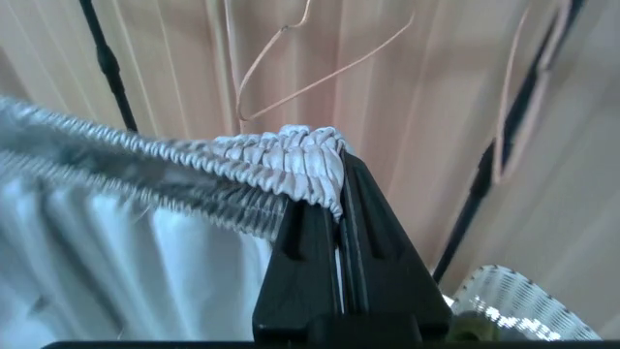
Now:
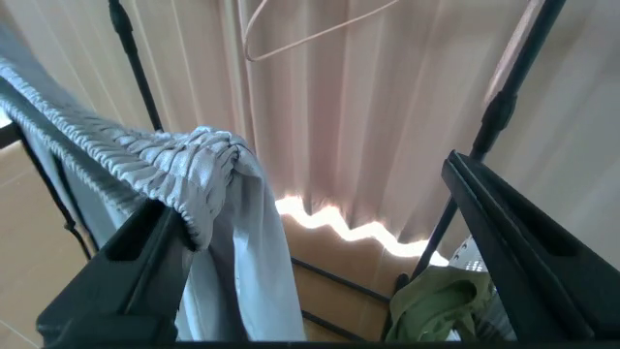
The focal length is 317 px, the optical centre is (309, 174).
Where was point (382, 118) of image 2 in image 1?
[375, 153]
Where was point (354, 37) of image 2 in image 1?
[345, 74]
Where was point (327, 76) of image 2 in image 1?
[319, 112]
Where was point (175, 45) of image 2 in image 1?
[166, 81]
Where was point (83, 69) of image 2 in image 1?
[73, 103]
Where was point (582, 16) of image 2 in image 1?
[571, 57]
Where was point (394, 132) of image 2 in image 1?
[388, 166]
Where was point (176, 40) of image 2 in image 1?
[167, 76]
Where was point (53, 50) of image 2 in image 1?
[43, 85]
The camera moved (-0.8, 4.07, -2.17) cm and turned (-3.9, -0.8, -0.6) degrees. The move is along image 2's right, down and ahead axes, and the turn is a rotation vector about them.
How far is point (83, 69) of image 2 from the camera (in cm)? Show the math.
Same point in image 1: (73, 103)
Lens distortion: small
Without the rotation = (73, 103) rotated by (3.9, 0.8, 0.6) degrees = (77, 78)
Disparity in y = 78 - 69 = 9 px, too small to triangulate
Depth ≈ 110.3 cm
